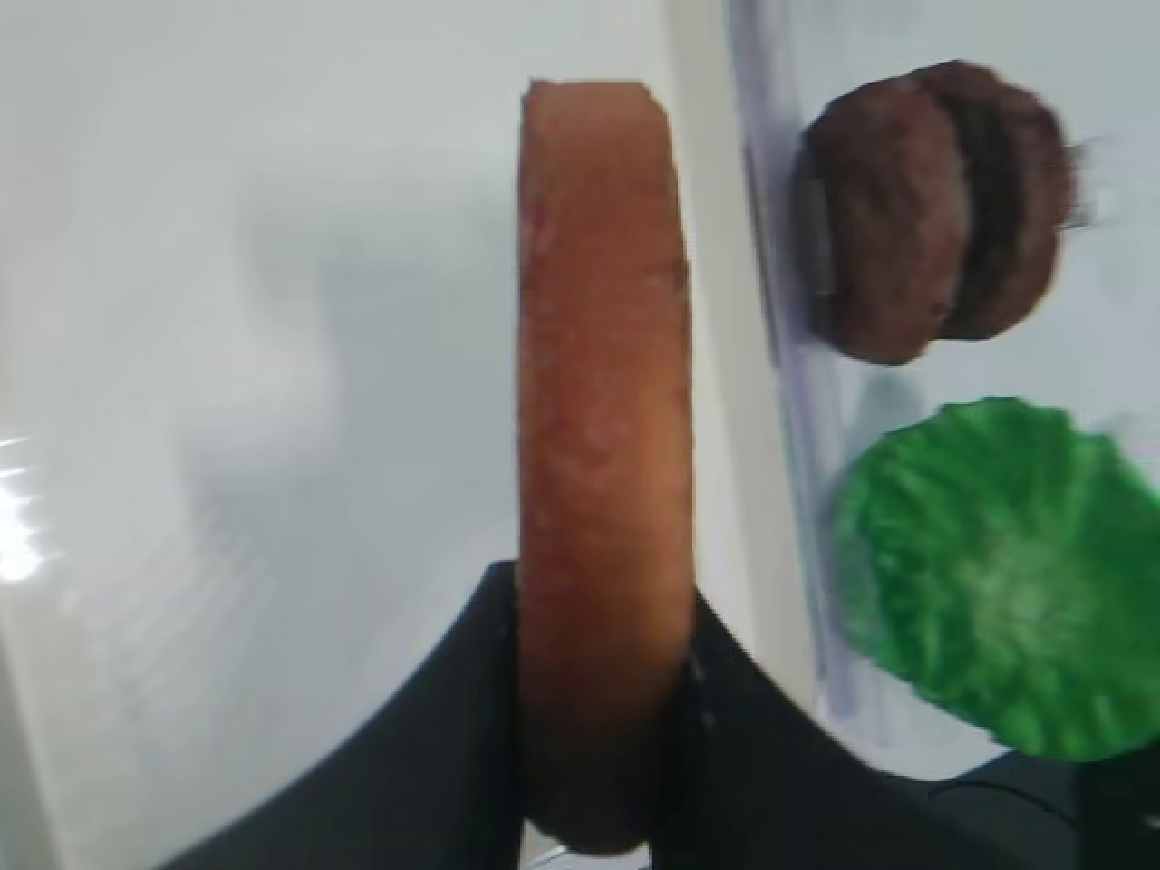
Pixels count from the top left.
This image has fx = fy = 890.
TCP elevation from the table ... 17.2 cm.
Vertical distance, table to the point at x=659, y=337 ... 21.1 cm.
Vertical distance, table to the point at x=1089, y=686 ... 8.0 cm.
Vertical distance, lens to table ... 28.3 cm.
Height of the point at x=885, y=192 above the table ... 6.4 cm.
